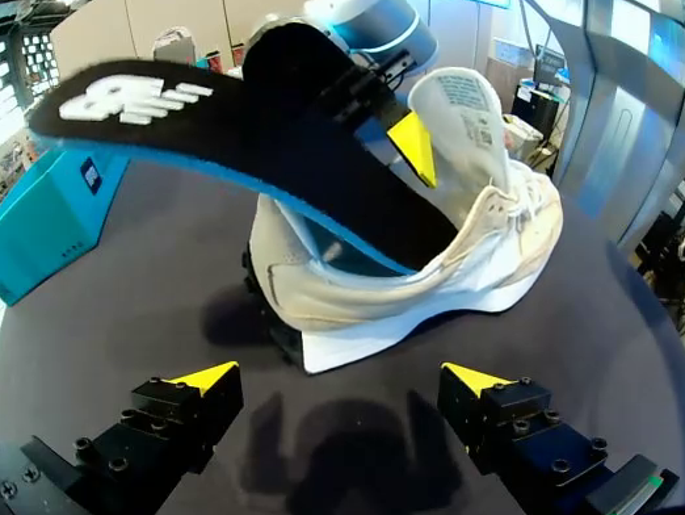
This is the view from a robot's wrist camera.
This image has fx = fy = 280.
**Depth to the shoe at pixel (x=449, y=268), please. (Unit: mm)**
The depth is 142mm.

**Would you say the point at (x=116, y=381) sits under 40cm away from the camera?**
yep

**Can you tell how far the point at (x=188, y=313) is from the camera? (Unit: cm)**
Maybe 21.4cm.

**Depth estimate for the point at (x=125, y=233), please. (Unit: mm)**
Around 297mm.

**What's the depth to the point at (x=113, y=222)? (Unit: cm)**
Looks like 31.7cm.

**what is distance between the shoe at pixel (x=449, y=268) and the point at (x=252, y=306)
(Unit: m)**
Looks like 0.155m.

